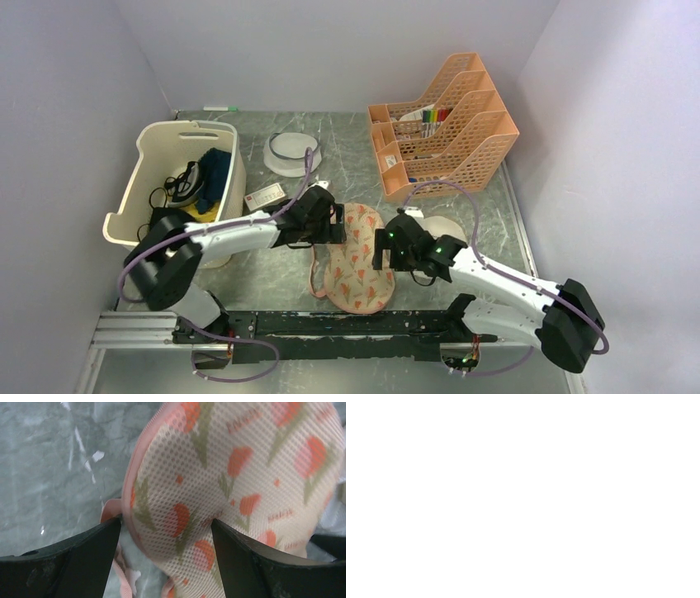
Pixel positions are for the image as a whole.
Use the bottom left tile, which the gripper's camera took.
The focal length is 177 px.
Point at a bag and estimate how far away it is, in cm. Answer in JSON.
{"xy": [244, 475], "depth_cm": 12.5}
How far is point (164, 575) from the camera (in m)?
0.197
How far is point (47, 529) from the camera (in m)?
0.139
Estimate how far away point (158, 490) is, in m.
0.108
